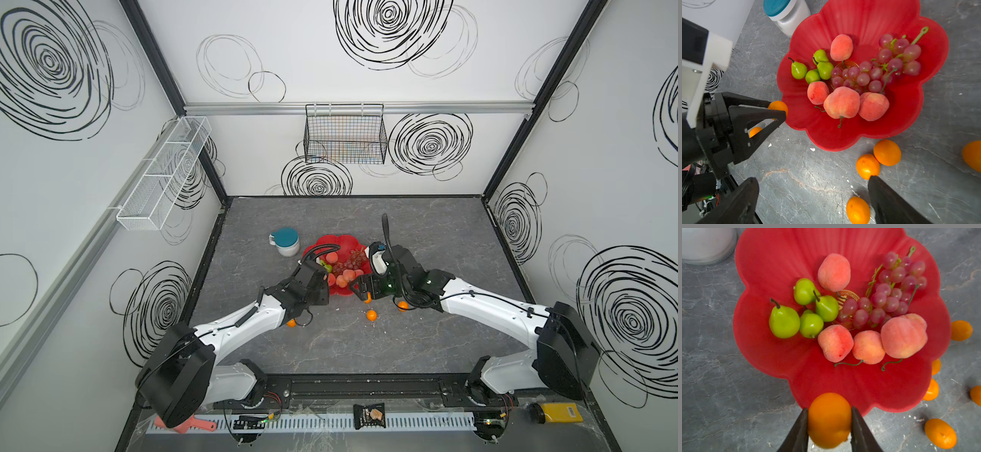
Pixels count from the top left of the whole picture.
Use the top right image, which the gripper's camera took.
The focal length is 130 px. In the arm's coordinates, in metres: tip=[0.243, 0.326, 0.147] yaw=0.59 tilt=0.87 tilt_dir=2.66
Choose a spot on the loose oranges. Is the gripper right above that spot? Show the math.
Loose oranges: pixel (867, 166)
Spot straight below the gripper: (851, 163)
Offset right in the picture ≈ 0.029 m
Offset up in the picture ≈ 0.000 m
Picture right, in the arm's axes = (cos(yaw), sin(yaw)) = (cos(0.59), sin(0.59)) = (0.831, 0.556)
Picture up, in the arm's axes = (-sin(yaw), cos(yaw)) = (-0.556, 0.831)
Move = offset right * picture right + offset up * picture up = 0.029 * (0.831, 0.556) + 0.000 * (-0.556, 0.831) = (0.024, 0.016) m
New position = tip + move = (0.243, 0.326) + (0.024, 0.016) = (0.267, 0.342) m
Distance to move = sqrt(0.024^2 + 0.016^2) = 0.029 m
Lined up (within 0.02 m)? 0.029 >= 0.02, so no
